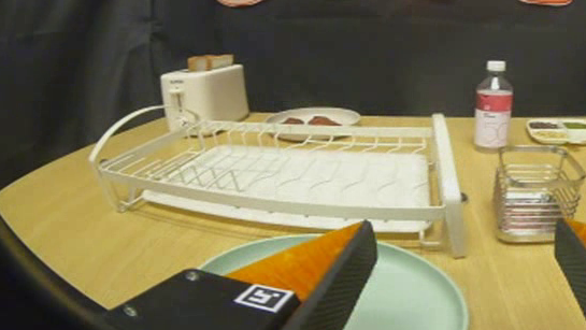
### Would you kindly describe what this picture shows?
A gripper reaches over a table holding an empty white rack, plates, a toaster with bread, a bottle and a wire basket, with a dark curtain behind.

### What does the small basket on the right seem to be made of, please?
It seems to be made of metal wire.

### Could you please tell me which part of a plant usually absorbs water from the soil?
The roots

### What's nearer the camera in this picture, the point seen at (x=566, y=130) or the plate seen at (x=402, y=314)?
The plate

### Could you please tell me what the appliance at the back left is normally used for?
Toasting bread

